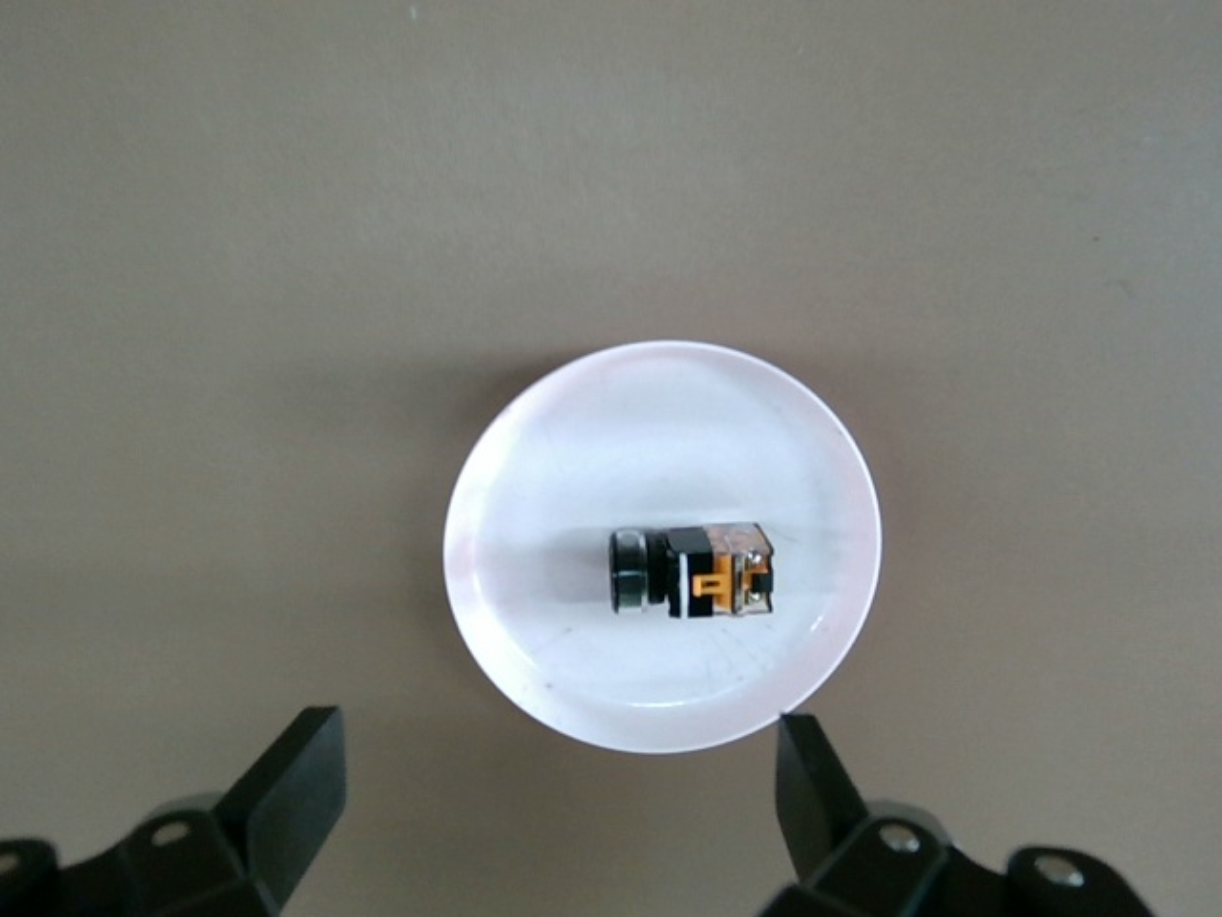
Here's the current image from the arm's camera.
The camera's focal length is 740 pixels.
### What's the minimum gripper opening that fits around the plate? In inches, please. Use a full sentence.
The plate has a width of 7.3 in.

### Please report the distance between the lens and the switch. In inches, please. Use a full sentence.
The switch sits 11.6 in from the camera.

